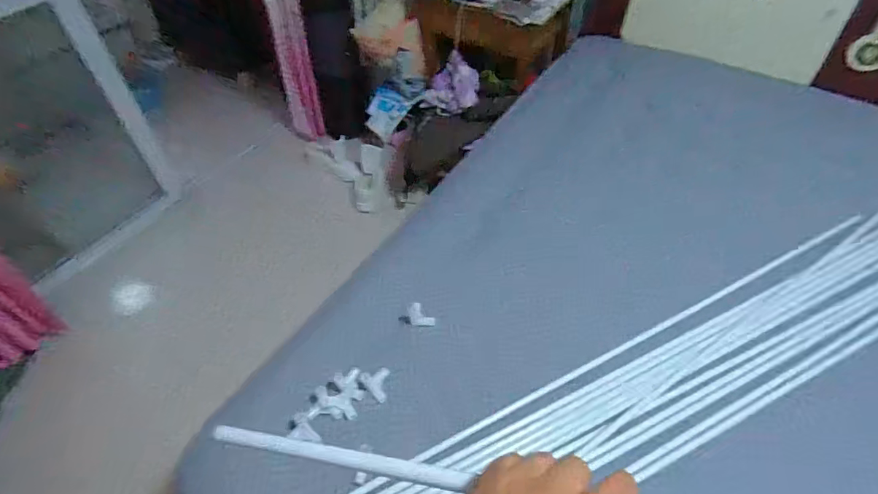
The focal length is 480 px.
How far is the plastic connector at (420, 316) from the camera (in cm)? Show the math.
Opposite edges: (408, 318), (435, 318)
Physical size ≈ 6.0 cm
Size in the image = 435 − 408 = 27 px
Distance = focal length × physical size / size in the image = 480 × 6.0 / 27 = 106.7 cm
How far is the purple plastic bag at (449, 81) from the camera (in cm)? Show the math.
Opposite edges: (461, 54), (426, 102)
Physical size ≈ 22.9 cm
Size in the image = √((461 − 426)² + (102 − 54)²) = 59 px
Distance = focal length × physical size / size in the image = 480 × 22.9 / 59 = 186.3 cm
